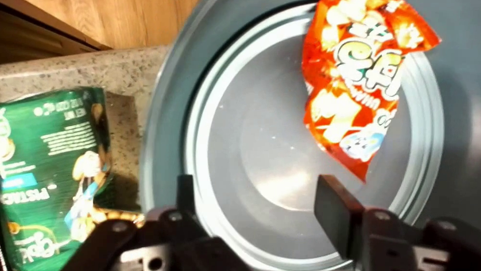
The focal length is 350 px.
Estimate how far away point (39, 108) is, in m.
0.242
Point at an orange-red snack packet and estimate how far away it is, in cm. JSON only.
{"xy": [368, 29], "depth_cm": 24.8}
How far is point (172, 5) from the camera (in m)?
1.059
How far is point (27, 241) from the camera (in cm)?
27.9
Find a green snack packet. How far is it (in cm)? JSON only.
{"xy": [40, 133], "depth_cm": 24.7}
